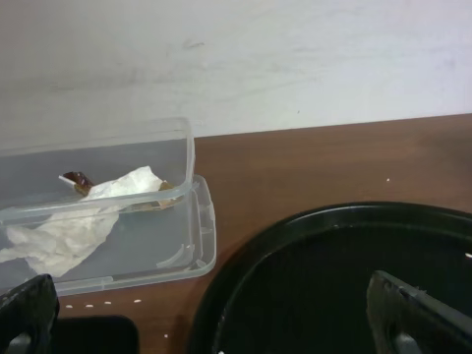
Operator: Distance the end effector must still advance to come level with the shallow black tray located at x=284, y=303, in cm? Digits only.
Robot: 13.4
Operator: how much to nudge the hand left or right for the shallow black tray located at x=284, y=303
(in cm) Digits only. Positive means right.
Robot: 6.3
Operator: wrist view, how much up or down to line the jaws with the shallow black tray located at x=284, y=303, in cm? Digits only. Positive means up.
Robot: -15.2
